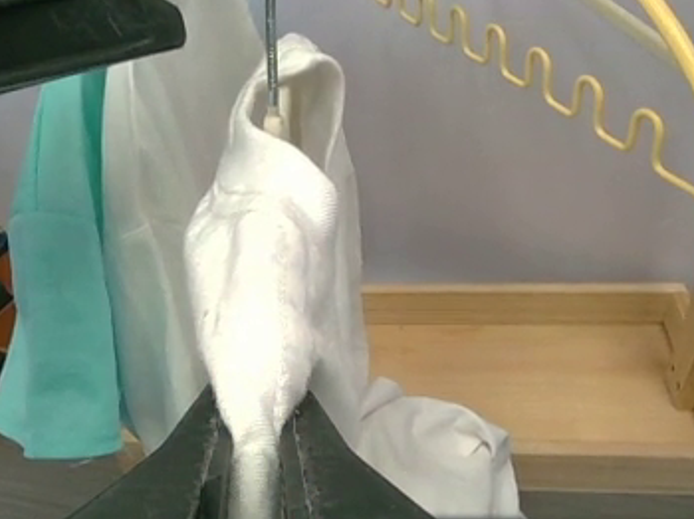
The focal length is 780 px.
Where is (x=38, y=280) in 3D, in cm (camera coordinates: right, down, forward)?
(-16.8, 1.1, 41.0)

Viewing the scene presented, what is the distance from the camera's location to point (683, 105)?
2.516 feet

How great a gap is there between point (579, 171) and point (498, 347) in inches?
7.97

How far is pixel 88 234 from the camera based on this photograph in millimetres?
417

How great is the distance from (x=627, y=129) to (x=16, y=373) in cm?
61.2

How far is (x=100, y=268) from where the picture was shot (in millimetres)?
426

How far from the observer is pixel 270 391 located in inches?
4.80

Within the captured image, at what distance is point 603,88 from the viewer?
77.5 centimetres

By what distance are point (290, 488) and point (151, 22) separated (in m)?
0.198

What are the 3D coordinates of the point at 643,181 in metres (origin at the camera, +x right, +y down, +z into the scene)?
(0.296, -0.078, 0.819)

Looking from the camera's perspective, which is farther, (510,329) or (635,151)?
(510,329)

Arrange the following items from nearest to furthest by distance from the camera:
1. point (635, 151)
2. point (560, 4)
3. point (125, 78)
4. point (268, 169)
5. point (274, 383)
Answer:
point (274, 383)
point (268, 169)
point (125, 78)
point (560, 4)
point (635, 151)

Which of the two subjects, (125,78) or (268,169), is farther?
(125,78)

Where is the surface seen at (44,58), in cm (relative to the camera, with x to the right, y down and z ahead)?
(-9.4, -6.2, 23.6)

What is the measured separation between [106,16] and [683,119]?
66.1 cm

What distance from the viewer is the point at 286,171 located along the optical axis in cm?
18.4

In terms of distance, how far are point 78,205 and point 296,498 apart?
0.360 meters

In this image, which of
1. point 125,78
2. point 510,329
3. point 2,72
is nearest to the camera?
point 2,72

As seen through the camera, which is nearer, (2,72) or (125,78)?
(2,72)

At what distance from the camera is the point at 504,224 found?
0.889 meters

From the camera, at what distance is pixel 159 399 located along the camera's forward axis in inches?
18.22

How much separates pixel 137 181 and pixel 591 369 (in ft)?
1.864

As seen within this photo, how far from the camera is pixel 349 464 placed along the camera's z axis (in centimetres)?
9.8
